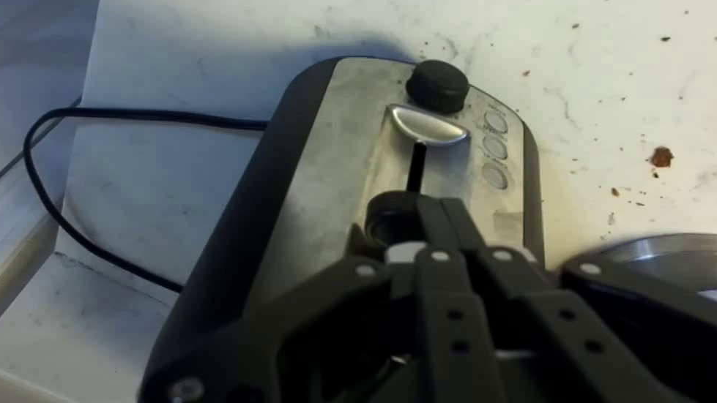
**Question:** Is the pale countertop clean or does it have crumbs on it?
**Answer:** The countertop has crumbs scattered on it.

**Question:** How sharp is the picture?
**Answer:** The picture is somewhat soft and slightly blurry.

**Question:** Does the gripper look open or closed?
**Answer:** The gripper looks closed, with its fingers brought together.

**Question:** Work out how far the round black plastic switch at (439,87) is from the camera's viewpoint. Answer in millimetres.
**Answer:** 242

